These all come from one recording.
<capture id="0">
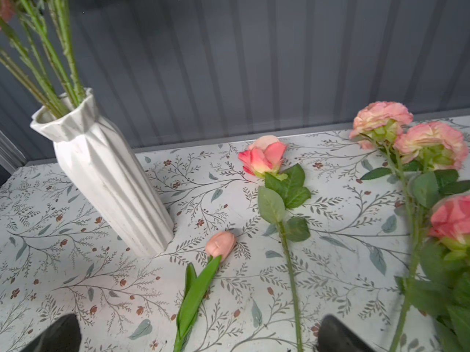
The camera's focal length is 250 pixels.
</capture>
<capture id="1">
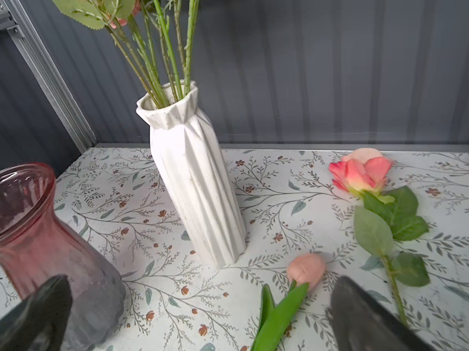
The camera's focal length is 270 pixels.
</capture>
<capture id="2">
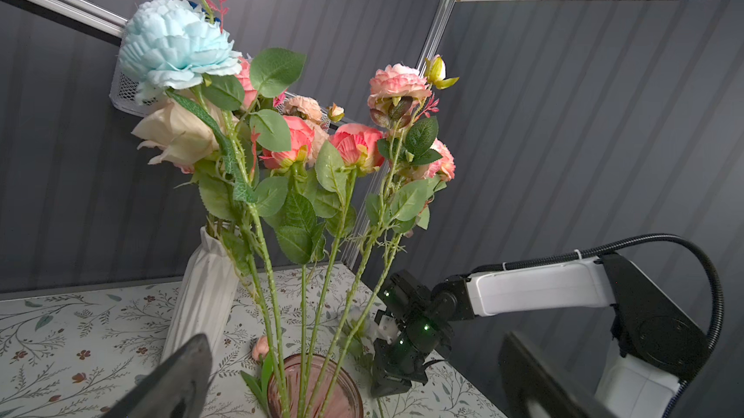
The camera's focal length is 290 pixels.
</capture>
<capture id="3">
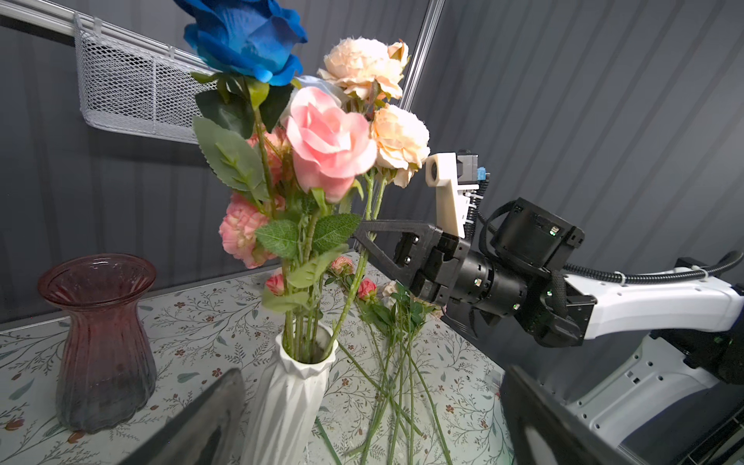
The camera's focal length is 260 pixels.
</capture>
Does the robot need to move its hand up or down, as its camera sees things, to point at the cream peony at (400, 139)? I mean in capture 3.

Should be up.

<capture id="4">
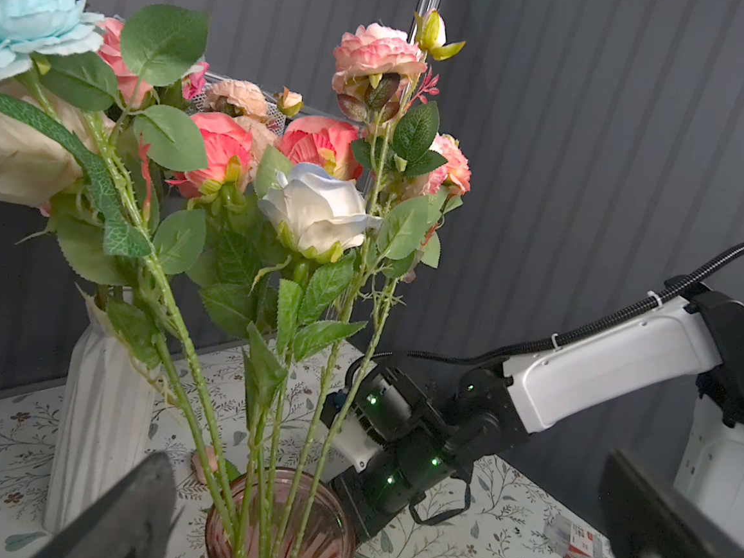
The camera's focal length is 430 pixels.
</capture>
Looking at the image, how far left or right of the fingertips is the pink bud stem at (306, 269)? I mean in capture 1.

12.7 centimetres right, roughly.

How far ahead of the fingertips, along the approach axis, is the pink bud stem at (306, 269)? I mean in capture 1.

15.0 centimetres more.

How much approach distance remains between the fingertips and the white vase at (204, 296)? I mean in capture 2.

Roughly 25.6 centimetres ahead of the tips.

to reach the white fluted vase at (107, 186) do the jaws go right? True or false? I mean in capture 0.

False

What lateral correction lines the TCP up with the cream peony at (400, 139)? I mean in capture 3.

Around 2.8 centimetres right.

